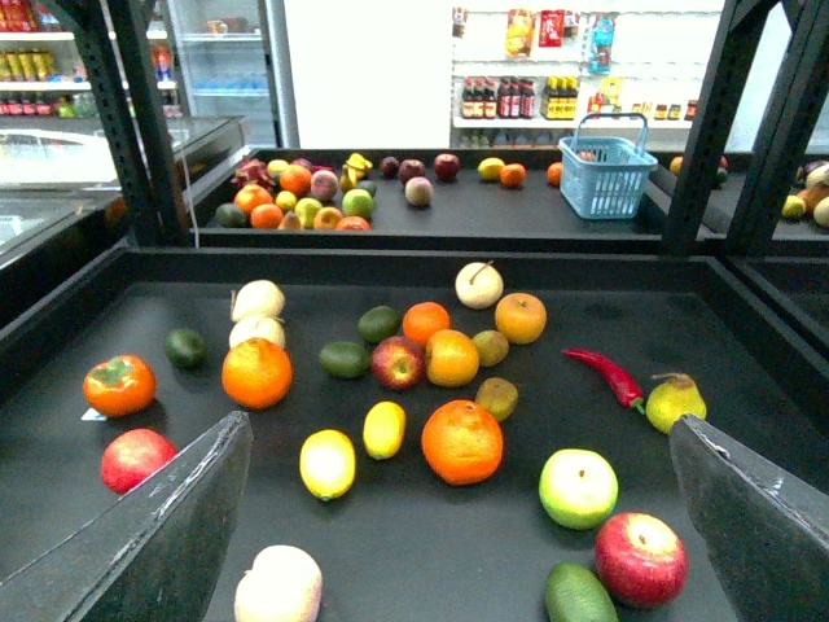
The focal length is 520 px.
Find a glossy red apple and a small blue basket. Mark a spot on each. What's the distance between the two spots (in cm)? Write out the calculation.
Glossy red apple: pixel (640, 553), depth ≈ 47.4 cm
Small blue basket: pixel (602, 187), depth ≈ 140.4 cm
Gap in the image plane ≈ 65.0 cm
Depth gap = 140.4 - 47.4 = 93.0 cm
Distance = √(gap in the image plane² + depth gap²) = √(65.0² + 93.0²) = 113.5 cm
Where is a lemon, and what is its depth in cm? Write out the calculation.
Location: (384, 426)
Edge pixels: (384, 402), (384, 458)
Size in pixels = 458 - 402 = 56 px
Actual size ≈ 7.1 cm
Distance = focal length × actual size / size in pixels = 520 × 7.1 / 56 = 65.9 cm
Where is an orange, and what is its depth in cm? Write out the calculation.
Location: (461, 439)
Edge pixels: (432, 413), (493, 473)
Size in pixels = √((493 - 432)² + (473 - 413)²) = 86 px
Actual size ≈ 9.9 cm
Distance = focal length × actual size / size in pixels = 520 × 9.9 / 86 = 59.9 cm
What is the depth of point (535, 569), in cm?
52.9
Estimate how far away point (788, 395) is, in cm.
76.6
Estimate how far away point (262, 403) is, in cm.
71.7
